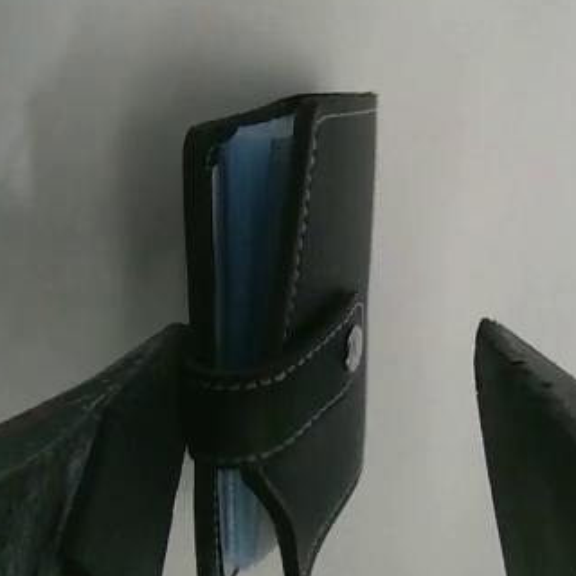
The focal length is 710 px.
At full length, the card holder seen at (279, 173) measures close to 9.3 cm.
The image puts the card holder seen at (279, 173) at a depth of 13.7 cm.
